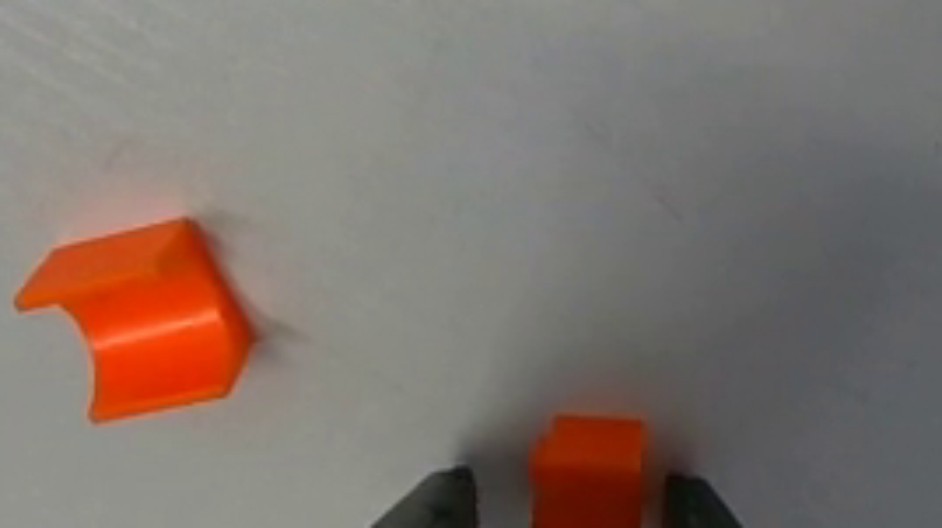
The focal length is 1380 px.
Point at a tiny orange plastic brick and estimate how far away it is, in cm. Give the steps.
Location: (169, 333)
Edges: (115, 237), (156, 410)
Span in the image = √((156 - 115)² + (410 - 237)²) = 178 px
Actual span ≈ 1.8 cm
Depth = focal length · actual span / span in the image = 1380 · 1.8 / 178 = 14.0 cm
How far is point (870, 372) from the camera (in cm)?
13.6
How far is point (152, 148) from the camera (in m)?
0.13
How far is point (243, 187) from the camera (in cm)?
13.0
